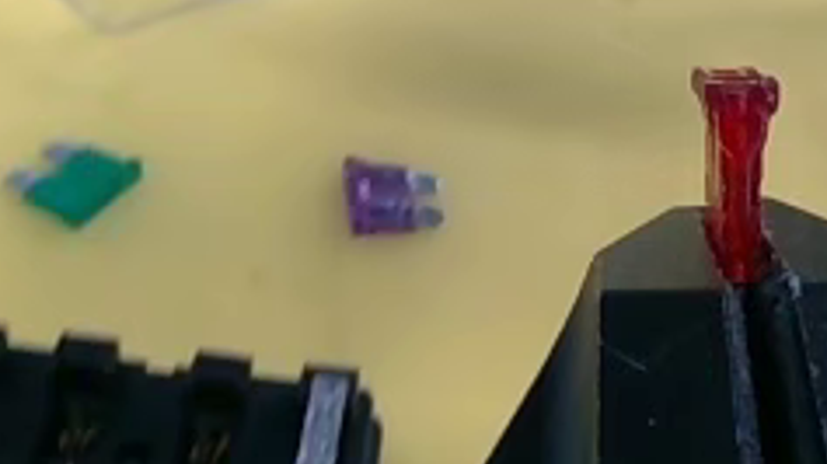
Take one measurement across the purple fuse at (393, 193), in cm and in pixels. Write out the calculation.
Real size ≈ 1.8 cm
Edges: (347, 197), (438, 190)
Size in the image = √((438 - 347)² + (197 - 190)²) = 91 px
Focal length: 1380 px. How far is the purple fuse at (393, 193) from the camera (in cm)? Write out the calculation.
Distance from the camera = focal length × real size / size in the image = 1380 × 1.8 / 91 = 27.3 cm
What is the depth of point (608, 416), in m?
0.068
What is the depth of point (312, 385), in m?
0.184
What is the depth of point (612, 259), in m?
0.084
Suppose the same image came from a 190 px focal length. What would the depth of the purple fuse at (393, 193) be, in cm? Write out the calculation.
Distance from the camera = focal length × real size / size in the image = 190 × 1.8 / 91 = 3.8 cm
